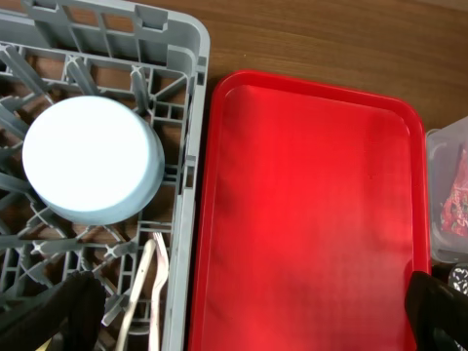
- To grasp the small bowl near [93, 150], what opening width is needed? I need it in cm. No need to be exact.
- 11 cm
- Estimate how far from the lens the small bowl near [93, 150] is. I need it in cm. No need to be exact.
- 25 cm
